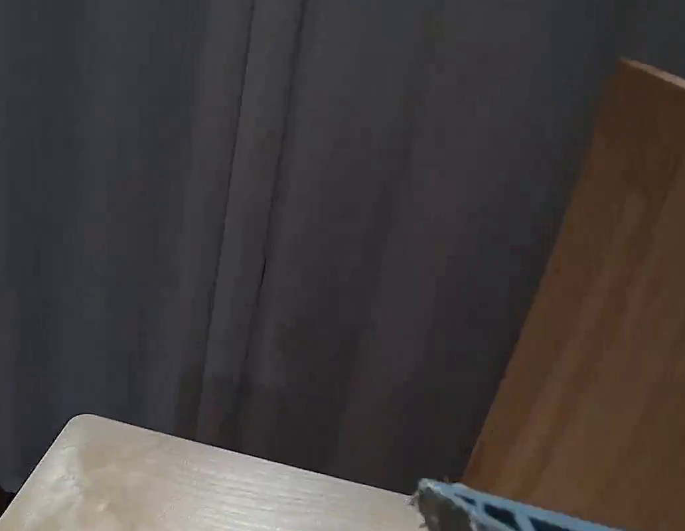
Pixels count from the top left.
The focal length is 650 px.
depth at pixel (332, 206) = 1076 millimeters
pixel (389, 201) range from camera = 1071 millimeters
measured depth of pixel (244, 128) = 1011 millimeters
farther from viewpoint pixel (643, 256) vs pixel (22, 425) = pixel (22, 425)
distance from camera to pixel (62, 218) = 1095 millimeters
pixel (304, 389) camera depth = 1206 millimeters
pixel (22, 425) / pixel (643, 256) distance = 1303 millimeters
